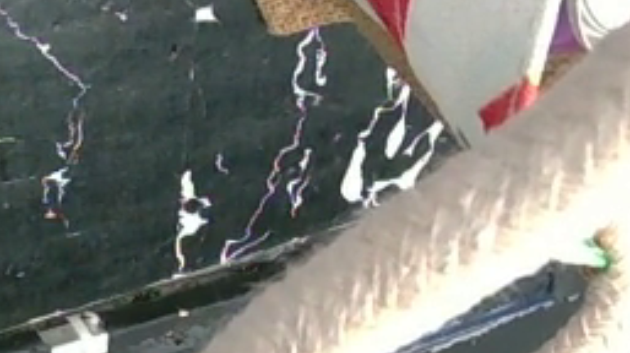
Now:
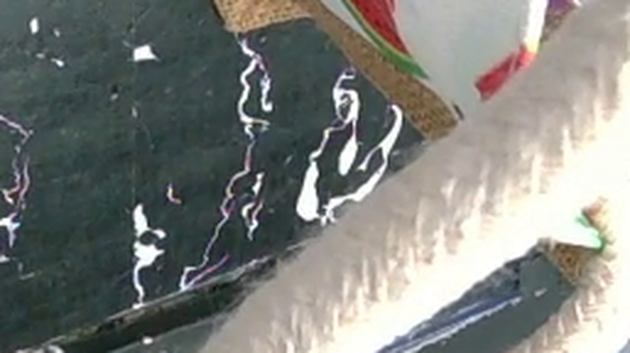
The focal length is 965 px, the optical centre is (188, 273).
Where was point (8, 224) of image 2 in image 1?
[58, 179]
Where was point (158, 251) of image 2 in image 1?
[202, 220]
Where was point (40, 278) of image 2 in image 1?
[85, 237]
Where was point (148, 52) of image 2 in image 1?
[209, 14]
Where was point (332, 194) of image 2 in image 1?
[377, 177]
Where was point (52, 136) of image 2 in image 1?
[109, 91]
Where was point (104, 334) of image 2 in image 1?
[140, 304]
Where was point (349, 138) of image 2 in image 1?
[398, 120]
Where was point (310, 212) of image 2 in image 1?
[354, 193]
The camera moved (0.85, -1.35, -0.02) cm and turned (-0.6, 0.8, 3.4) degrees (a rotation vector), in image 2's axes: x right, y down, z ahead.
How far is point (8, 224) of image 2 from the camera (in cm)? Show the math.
Match in image 1: (58, 179)
Lens distortion: small
Without the rotation = (58, 179) rotated by (0.6, -0.8, -3.4) degrees = (38, 177)
Shift in y = 177 - 224 = -47 px
Pixels from centre = 177 - 273 = -96 px
Depth = (focal length * move down - pixels from centre * move ahead) / shift = (965 * (-1.35) - (-96) * (-0.02)) / (-47) = (-1302.75 - 1.92) / (-47) = -1304.67 / (-47) = 27.8 cm
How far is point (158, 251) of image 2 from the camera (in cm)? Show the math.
Match in image 1: (202, 220)
Lens distortion: small
Without the rotation = (202, 220) rotated by (0.6, -0.8, -3.4) degrees = (185, 210)
Shift in y = 210 - 251 = -41 px
Pixels from centre = 210 - 273 = -63 px
Depth = (focal length * move down - pixels from centre * move ahead) / shift = (965 * (-1.35) - (-63) * (-0.02)) / (-41) = (-1302.75 - 1.26) / (-41) = -1304.01 / (-41) = 31.8 cm
